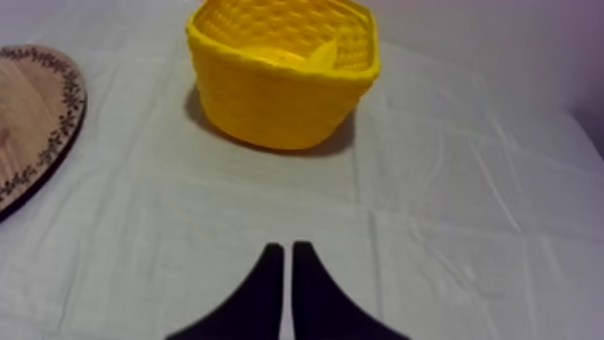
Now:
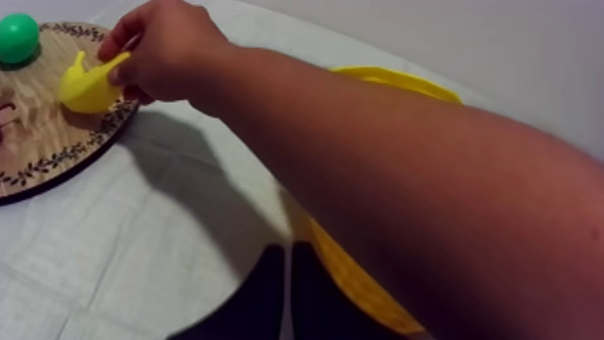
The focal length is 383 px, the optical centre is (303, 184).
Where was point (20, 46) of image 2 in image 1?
out of view
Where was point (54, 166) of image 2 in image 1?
[8, 193]
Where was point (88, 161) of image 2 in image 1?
[40, 182]
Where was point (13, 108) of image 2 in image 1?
out of view
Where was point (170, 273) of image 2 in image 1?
[132, 282]
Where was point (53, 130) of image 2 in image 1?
[4, 158]
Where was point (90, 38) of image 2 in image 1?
[30, 59]
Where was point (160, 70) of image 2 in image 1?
moved
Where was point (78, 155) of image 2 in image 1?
[30, 178]
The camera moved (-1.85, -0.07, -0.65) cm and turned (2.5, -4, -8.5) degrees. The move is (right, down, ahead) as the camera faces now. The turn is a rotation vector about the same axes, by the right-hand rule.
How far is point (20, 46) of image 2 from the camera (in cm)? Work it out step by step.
Same point in image 1: out of view, so can't triangulate
Depth ≈ 32.9 cm
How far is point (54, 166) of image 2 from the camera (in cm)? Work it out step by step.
Same point in image 1: (8, 193)
Lens distortion: too large to triangulate
Depth ≈ 27.7 cm
